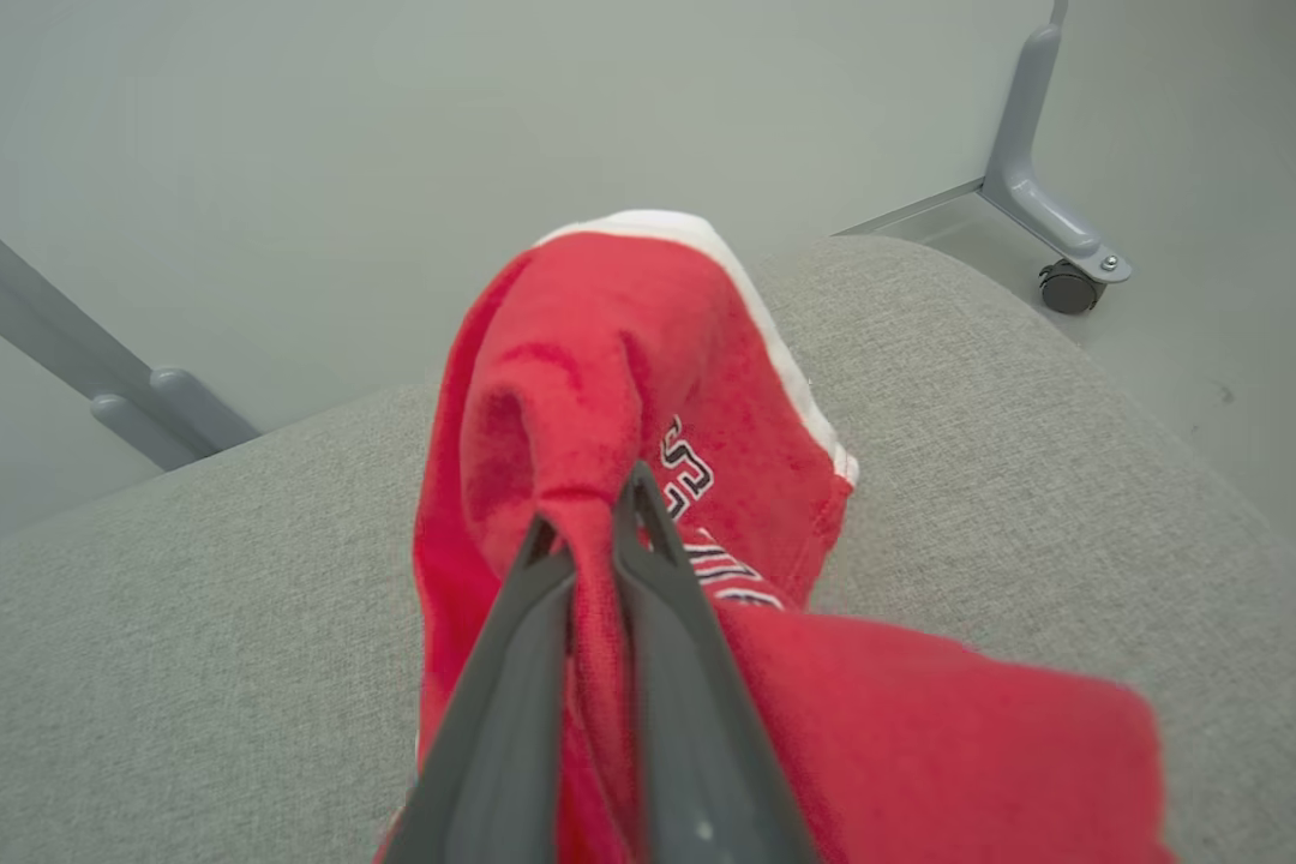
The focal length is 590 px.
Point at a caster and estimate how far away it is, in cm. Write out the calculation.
Location: (1072, 292)
Endpoints: (1039, 272), (1093, 306)
Size in pixels = sqrt((1093 - 1039)^2 + (306 - 272)^2) = 64 px
Actual size: about 7.7 cm
Distance from the camera = focal length * actual size / size in pixels = 590 * 7.7 / 64 = 71.0 cm
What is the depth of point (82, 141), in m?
0.43
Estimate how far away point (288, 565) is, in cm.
24.7
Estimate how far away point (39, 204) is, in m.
0.45
